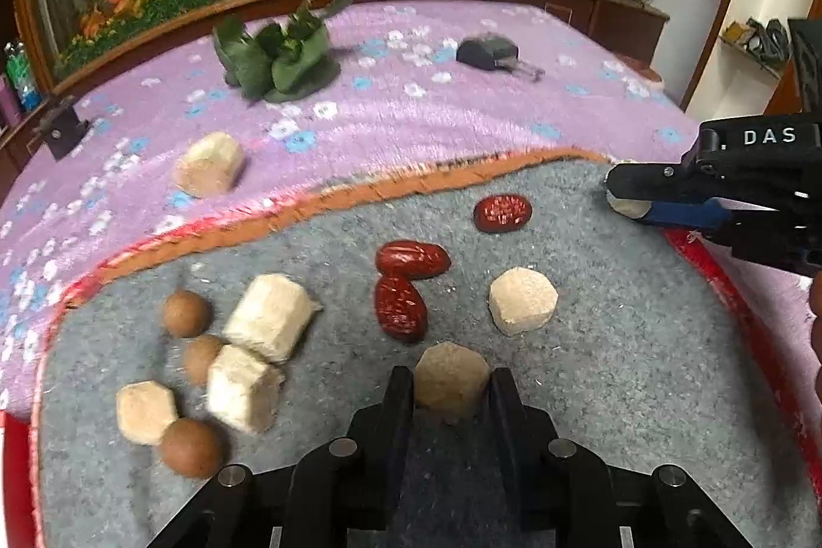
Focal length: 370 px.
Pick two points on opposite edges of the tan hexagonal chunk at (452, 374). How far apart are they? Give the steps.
Real size ≈ 2.6 cm
Edges: (435, 415), (464, 346)
Apparent size = √((464 - 435)² + (415 - 346)²) = 75 px
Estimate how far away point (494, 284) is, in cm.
15.1
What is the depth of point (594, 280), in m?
0.171
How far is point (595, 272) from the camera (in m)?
0.174
